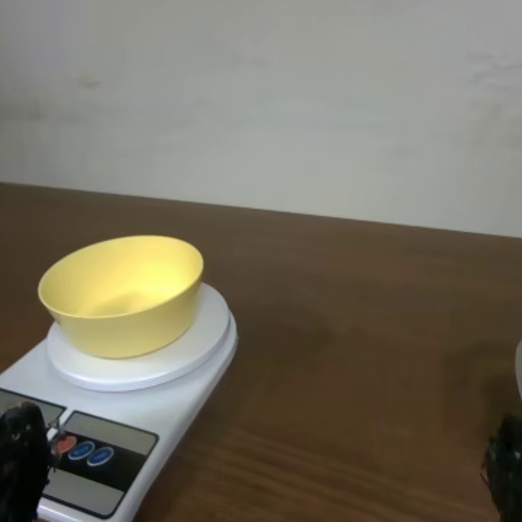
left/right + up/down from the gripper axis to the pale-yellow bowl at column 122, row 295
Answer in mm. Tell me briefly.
Move the gripper 132 millimetres left and 123 millimetres down.
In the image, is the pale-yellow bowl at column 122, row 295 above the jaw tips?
Yes.
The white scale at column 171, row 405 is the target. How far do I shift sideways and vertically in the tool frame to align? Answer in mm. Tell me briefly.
Move 70 millimetres left and 148 millimetres down.
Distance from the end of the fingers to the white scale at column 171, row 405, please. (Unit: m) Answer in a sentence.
Measured from the fingertips, the white scale at column 171, row 405 is 0.239 metres away.
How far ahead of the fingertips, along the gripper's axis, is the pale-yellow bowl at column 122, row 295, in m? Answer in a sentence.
The pale-yellow bowl at column 122, row 295 lies ahead of the gripper tips, along the gripper axis, by 0.281 metres.
